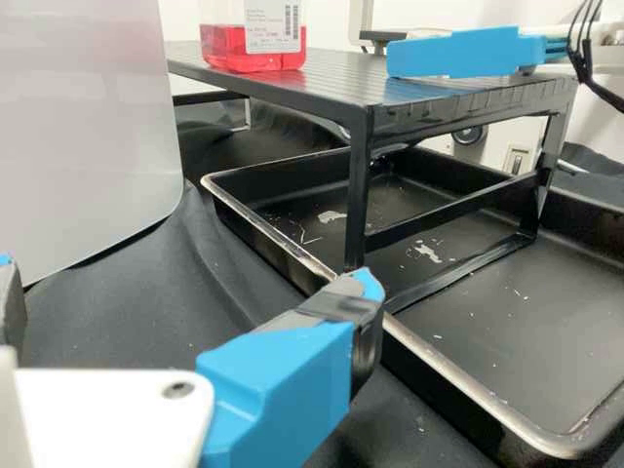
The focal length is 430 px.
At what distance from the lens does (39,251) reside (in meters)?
0.346

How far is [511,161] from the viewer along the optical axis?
1.773ft

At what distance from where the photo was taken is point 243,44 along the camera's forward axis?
35.6 centimetres

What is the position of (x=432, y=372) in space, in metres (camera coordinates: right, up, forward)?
(0.062, -0.070, 0.222)

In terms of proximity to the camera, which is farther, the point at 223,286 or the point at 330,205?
the point at 330,205

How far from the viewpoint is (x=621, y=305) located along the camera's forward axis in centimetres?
32.9

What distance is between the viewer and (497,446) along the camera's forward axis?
20.4cm

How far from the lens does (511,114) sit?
0.310 m

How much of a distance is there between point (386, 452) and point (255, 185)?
0.326 meters

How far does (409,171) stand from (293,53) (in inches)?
9.47

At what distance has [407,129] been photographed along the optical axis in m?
0.251

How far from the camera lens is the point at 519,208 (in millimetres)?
441

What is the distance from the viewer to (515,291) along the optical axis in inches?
13.55

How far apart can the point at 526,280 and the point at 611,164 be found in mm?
351

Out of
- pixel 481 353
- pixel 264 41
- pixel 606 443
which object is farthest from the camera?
pixel 264 41

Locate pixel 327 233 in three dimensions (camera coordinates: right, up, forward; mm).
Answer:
(17, 2, 433)

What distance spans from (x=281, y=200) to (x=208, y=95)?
39.9 cm

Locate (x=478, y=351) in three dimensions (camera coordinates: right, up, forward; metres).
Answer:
(0.109, -0.075, 0.285)

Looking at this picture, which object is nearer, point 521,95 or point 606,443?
point 606,443

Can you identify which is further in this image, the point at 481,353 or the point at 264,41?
the point at 264,41

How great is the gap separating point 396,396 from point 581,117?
0.593m

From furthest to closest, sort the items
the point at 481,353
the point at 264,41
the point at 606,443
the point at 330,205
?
the point at 330,205 > the point at 264,41 > the point at 481,353 > the point at 606,443

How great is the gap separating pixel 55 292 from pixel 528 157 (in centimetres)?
51.3
